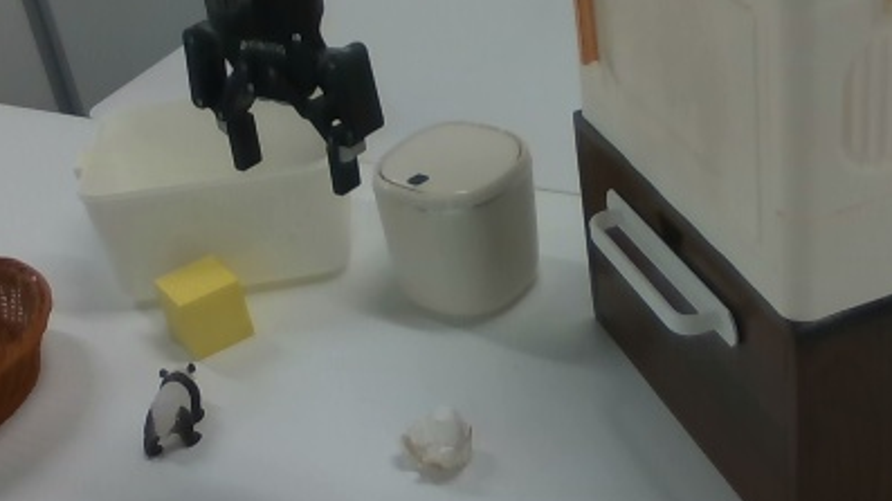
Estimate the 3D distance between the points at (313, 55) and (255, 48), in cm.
4.5
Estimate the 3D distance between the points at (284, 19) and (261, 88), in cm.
6.8
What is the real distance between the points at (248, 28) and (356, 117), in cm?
8.6
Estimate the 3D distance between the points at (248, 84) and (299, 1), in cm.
8.3
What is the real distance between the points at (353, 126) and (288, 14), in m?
0.08
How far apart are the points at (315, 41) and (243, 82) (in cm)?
6.2
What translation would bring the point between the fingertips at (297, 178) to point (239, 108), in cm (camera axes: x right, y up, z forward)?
-4.1, 4.8, 0.3
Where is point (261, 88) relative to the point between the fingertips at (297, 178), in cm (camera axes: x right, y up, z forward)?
-1.8, 5.7, -3.9
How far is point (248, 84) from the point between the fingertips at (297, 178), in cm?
7.5
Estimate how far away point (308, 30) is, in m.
0.86
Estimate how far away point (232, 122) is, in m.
0.94
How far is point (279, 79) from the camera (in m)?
0.88
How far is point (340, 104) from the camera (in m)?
0.86
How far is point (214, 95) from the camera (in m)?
0.94
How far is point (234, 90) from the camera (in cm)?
90.9
